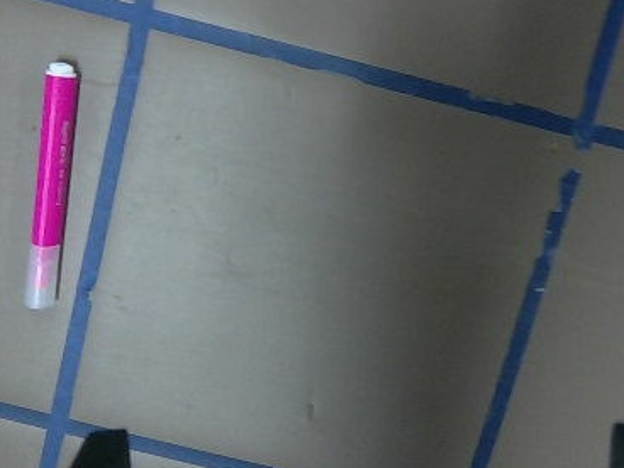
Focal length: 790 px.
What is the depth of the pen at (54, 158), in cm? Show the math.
True span ≈ 13.1 cm
Opposite edges: (40, 307), (63, 64)
Span in the image = sqrt((63 - 40)^2 + (307 - 64)^2) = 244 px
Distance = focal length * true span / span in the image = 790 * 13.1 / 244 = 42.4 cm
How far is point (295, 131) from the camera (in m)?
0.413
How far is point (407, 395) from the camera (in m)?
0.449
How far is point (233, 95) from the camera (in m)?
0.409
